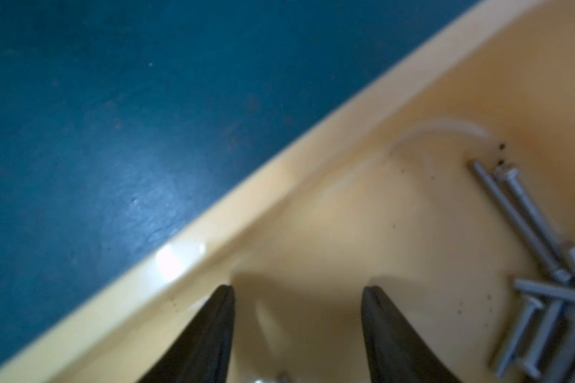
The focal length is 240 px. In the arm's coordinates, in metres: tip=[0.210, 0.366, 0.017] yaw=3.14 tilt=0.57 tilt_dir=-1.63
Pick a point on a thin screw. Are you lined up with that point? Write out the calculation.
Thin screw: pixel (547, 289)
Spot straight below the gripper: (292, 296)
Gap right in the image: about 0.105 m
Gap up in the image: about 0.003 m
Image right, in the arm's axes = (cos(yaw), sin(yaw)) = (cos(3.14), sin(3.14)) = (-1.000, 0.002)
Image up, in the arm's axes = (-sin(yaw), cos(yaw)) = (-0.002, -1.000)
Move = gap right * image right + gap up * image up = 0.105 * (-1.000, 0.002) + 0.003 * (-0.002, -1.000) = (-0.105, -0.003) m
Target = tip + move = (0.210, 0.366) + (-0.105, -0.003) = (0.105, 0.363) m
Distance to move = sqrt((-0.105)^2 + (-0.003)^2) = 0.105 m
Lined up (within 0.02 m)? 0.105 >= 0.02, so no
